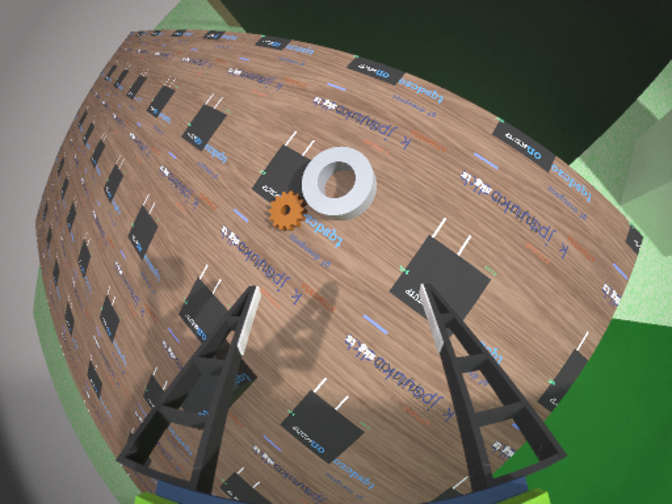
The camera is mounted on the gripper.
Depth of the gear at (x=281, y=209) from the viewer?
Options: 37.5cm | 23.8cm
Answer:
23.8cm
camera to the point at (x=596, y=265) distance pls
Options: 10.5cm | 15.9cm
Answer:
15.9cm
Is the point at (x=323, y=389) nearer to the camera than the point at (x=84, y=265), or the other way round?
Options: the point at (x=84, y=265) | the point at (x=323, y=389)
Answer:
the point at (x=323, y=389)
Camera-to-point at (x=429, y=387) range?
Options: 19.1cm | 88.7cm | 41.2cm | 190.9cm
Answer:
19.1cm
Please tell me the depth of the point at (x=397, y=126) as seen from the camera.
Options: 22.4cm | 6.5cm | 41.6cm | 12.1cm
Answer:
22.4cm
Depth reading at the point at (x=352, y=314)?
Options: 21.7cm | 2.1cm | 4.6cm | 10.0cm
Answer:
21.7cm
Between the gear at (x=281, y=209) and the point at (x=352, y=314), how far is it?
Options: 10.9cm | 7.1cm
Answer:
10.9cm
What's the z-distance of the point at (x=546, y=76) from the camera?
Options: 35.1cm | 17.3cm | 12.2cm | 24.7cm
Answer:
35.1cm
